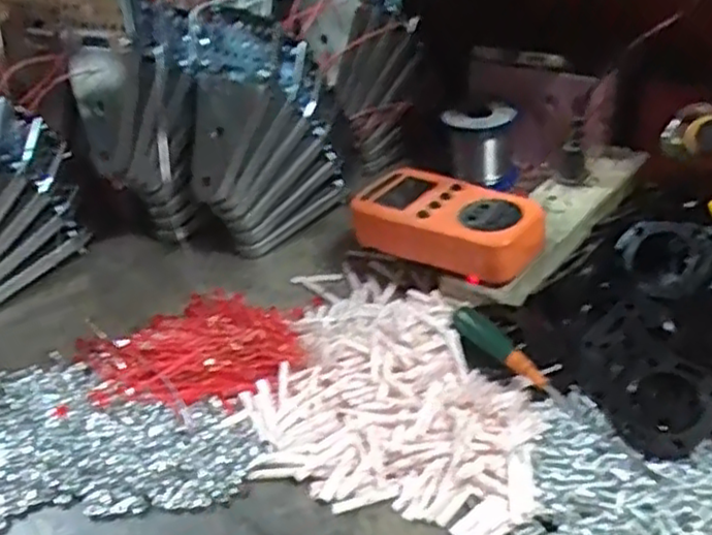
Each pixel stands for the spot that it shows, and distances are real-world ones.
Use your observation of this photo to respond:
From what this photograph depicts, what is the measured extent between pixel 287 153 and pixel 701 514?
13.53 inches

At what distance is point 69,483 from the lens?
41.8cm

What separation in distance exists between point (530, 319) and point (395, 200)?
12.3cm

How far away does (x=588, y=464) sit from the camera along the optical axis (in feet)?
1.206

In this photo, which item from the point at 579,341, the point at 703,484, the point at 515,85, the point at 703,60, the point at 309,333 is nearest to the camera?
the point at 703,484

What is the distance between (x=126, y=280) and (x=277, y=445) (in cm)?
22.7

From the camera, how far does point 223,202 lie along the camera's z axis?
52.9 centimetres

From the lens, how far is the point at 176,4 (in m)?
0.463

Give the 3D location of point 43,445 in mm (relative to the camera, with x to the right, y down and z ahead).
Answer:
(-186, 106, 437)

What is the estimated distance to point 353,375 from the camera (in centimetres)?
42.6

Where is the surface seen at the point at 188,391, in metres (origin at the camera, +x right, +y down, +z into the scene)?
(-0.103, 0.077, 0.452)

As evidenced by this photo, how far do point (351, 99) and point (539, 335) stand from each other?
23.8cm

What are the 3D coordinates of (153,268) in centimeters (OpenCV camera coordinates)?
(-15.9, 0.0, 57.5)

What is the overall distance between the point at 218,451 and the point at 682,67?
424 mm

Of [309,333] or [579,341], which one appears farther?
[309,333]

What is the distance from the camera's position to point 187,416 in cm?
44.1

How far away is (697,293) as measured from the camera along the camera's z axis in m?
0.423

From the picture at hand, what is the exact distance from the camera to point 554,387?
0.411 meters

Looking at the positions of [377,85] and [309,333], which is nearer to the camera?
[309,333]

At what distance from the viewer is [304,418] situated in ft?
1.386

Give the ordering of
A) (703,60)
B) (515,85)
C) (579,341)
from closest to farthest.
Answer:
(579,341) → (703,60) → (515,85)

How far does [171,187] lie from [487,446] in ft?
1.046

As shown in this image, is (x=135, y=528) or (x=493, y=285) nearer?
(x=135, y=528)
